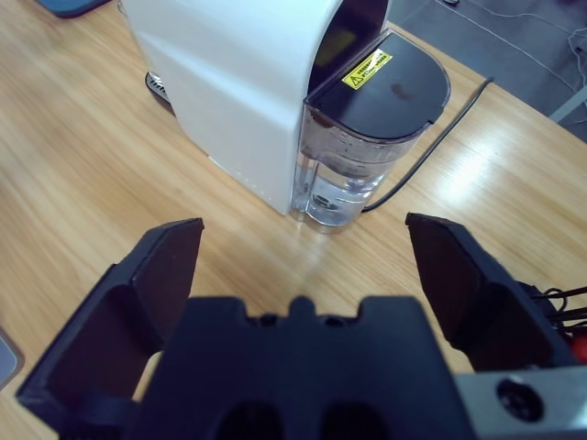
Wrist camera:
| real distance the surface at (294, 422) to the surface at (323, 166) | 18.4 centimeters |
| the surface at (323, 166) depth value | 20.5 centimeters |
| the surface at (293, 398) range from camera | 4.1 centimeters |
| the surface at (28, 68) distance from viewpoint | 36.6 centimeters |
